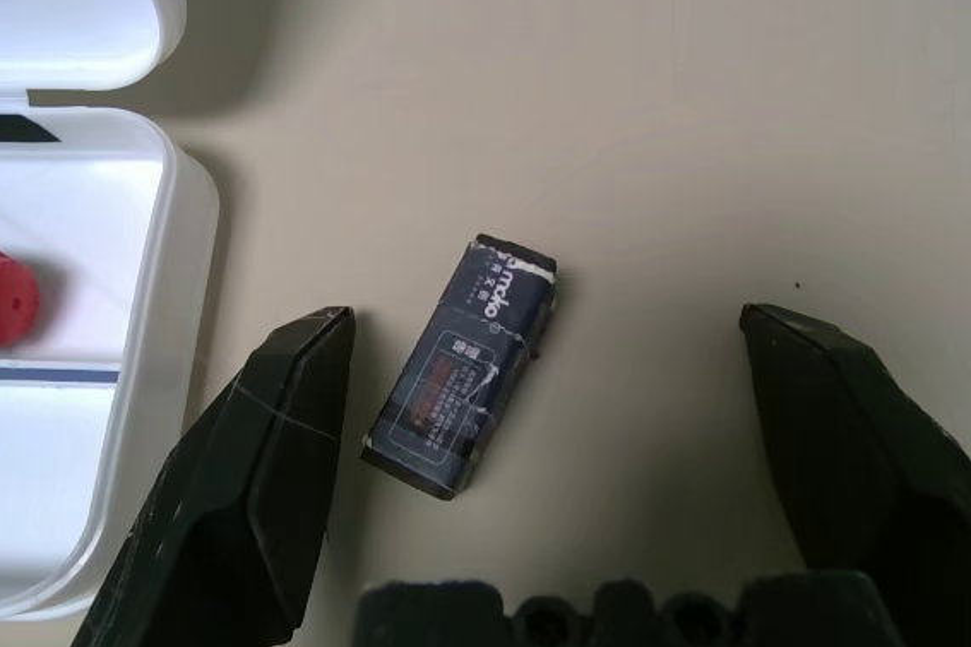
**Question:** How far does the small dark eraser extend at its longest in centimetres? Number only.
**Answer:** 4.2

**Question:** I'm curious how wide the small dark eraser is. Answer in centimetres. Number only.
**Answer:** 1.7

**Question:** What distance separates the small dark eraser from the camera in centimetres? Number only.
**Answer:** 10.5

